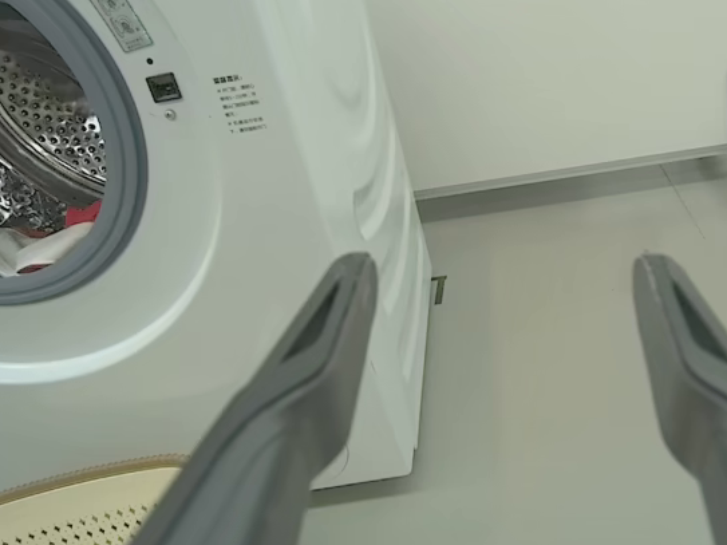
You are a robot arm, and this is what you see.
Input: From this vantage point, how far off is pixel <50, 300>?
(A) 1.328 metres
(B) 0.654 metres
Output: (B)
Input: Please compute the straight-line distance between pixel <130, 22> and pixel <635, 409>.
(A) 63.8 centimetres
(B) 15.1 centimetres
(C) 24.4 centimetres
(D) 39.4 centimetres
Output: (A)
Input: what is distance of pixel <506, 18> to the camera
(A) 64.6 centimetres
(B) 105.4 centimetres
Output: (B)
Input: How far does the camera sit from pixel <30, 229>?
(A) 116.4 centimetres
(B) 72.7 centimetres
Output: (B)
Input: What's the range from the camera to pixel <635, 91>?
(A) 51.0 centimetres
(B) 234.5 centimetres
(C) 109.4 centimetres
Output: (C)
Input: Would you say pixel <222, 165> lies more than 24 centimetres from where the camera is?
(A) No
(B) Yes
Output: (B)
